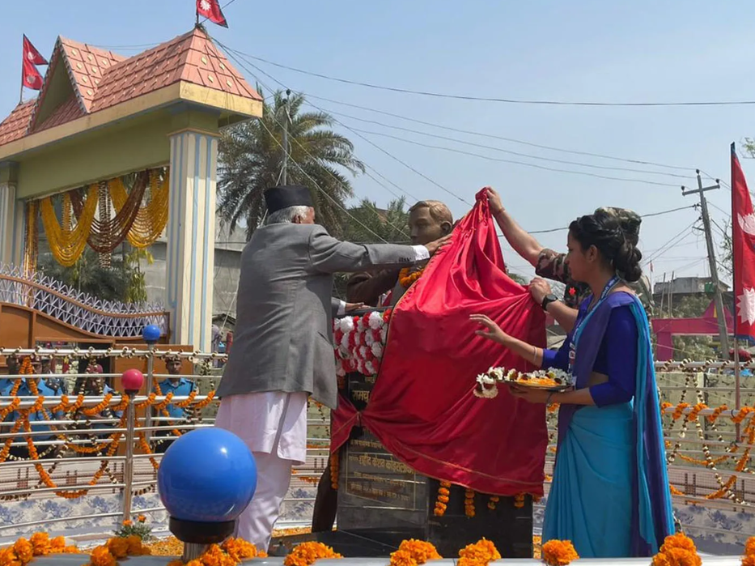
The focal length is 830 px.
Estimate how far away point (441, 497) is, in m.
3.68
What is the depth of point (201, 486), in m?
1.68
